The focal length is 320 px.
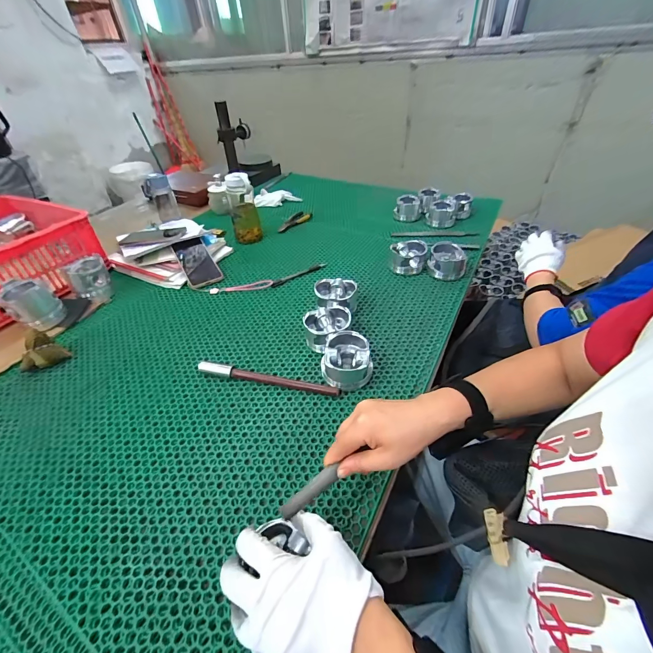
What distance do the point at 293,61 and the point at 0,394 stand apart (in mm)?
2427

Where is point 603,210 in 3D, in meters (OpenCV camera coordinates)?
(1.611, -0.676, 1.865)

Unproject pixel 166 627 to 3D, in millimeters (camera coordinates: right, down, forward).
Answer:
(-156, 293, 312)

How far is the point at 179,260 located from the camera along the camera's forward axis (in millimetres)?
786

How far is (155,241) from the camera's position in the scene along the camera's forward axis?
826 millimetres

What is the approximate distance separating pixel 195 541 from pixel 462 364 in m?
0.68

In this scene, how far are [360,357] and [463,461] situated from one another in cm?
21.2

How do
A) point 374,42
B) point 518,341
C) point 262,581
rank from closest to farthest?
point 262,581
point 518,341
point 374,42

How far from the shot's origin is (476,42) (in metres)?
1.74

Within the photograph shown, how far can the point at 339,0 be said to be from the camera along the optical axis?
1.85m

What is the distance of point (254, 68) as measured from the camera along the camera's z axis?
215.4 centimetres

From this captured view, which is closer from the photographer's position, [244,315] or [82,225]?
[244,315]

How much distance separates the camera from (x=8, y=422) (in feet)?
1.65

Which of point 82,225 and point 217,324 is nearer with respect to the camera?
point 217,324

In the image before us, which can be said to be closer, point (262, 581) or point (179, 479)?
point (262, 581)

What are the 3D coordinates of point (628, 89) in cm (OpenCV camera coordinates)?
(150.6, -118.0, 159.5)

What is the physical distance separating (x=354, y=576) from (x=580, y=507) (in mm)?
180

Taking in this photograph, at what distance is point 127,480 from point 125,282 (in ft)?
1.82

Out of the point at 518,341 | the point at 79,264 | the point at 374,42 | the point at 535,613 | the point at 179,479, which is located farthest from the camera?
the point at 374,42

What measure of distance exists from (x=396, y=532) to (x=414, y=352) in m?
0.53

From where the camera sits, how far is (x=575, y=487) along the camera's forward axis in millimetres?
227

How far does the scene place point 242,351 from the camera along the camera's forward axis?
0.59 m

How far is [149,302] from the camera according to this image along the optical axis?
73.6 cm
